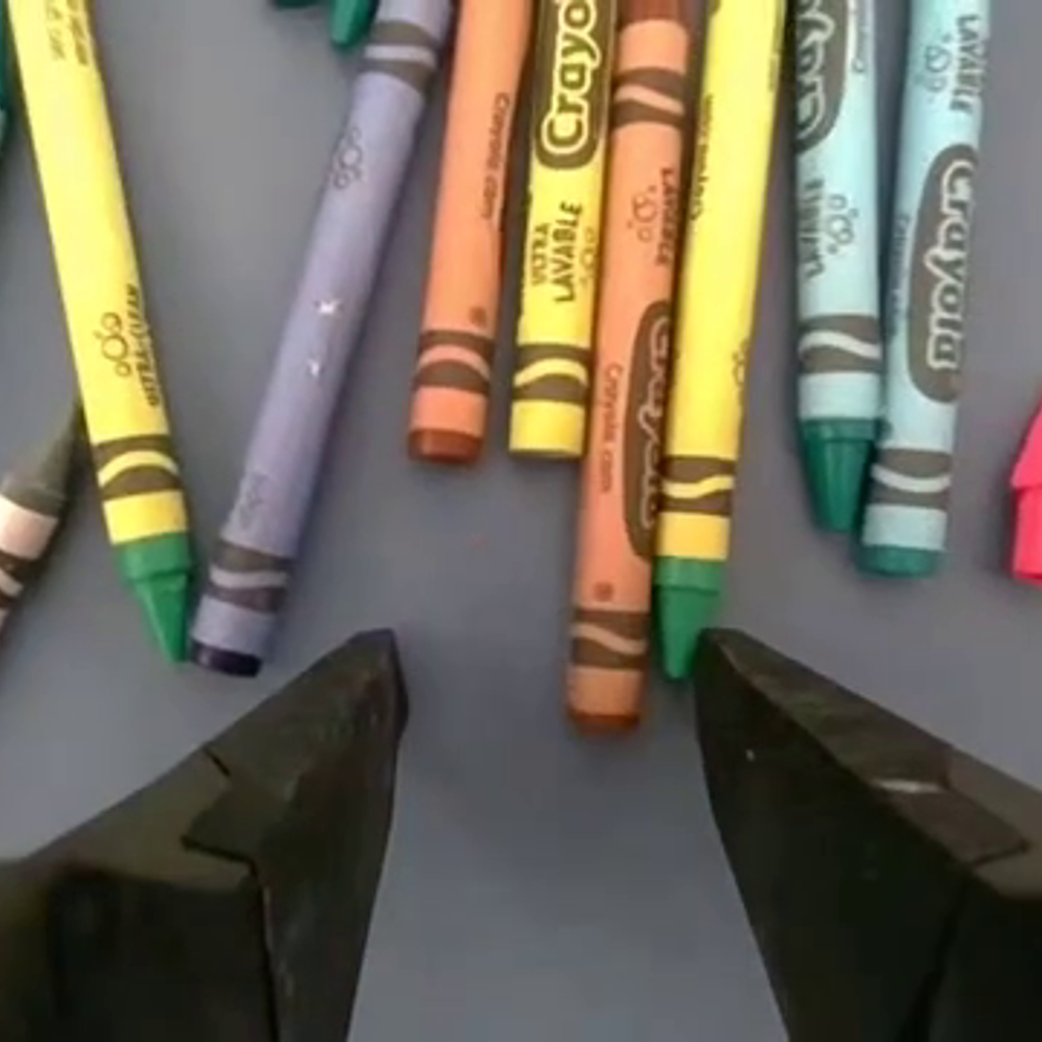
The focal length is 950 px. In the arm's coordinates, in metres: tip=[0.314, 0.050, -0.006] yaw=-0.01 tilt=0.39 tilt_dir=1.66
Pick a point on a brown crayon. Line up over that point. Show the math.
Brown crayon: pixel (612, 649)
Spot straight below the gripper: (557, 675)
Offset right in the picture ≈ 0.005 m
Offset up in the picture ≈ 0.003 m
Picture right, in the arm's axes = (cos(yaw), sin(yaw)) = (cos(-0.01), sin(-0.01)) = (1.000, -0.010)
Picture up, in the arm's axes = (-sin(yaw), cos(yaw)) = (0.010, 1.000)
Move = offset right × picture right + offset up × picture up = 0.005 × (1.000, -0.010) + 0.003 × (0.010, 1.000) = (0.005, 0.003) m
New position = tip + move = (0.314, 0.050) + (0.005, 0.003) = (0.319, 0.053) m
Distance to move = √(0.005² + 0.003²) = 0.006 m
Lined up before moving (within 0.02 m)? 0.006 < 0.02, so yes
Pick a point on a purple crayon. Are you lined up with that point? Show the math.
Purple crayon: pixel (250, 565)
Spot straight below the gripper: (557, 675)
Offset right in the picture ≈ -0.035 m
Offset up in the picture ≈ 0.013 m
Picture right, in the arm's axes = (cos(yaw), sin(yaw)) = (cos(-0.01), sin(-0.01)) = (1.000, -0.010)
Picture up, in the arm's axes = (-sin(yaw), cos(yaw)) = (0.010, 1.000)
Move = offset right × picture right + offset up × picture up = -0.035 × (1.000, -0.010) + 0.013 × (0.010, 1.000) = (-0.035, 0.013) m
New position = tip + move = (0.314, 0.050) + (-0.035, 0.013) = (0.279, 0.063) m
Distance to move = √((-0.035)² + 0.013²) = 0.037 m
Lined up (within 0.02 m)? 0.037 ≥ 0.02, so no
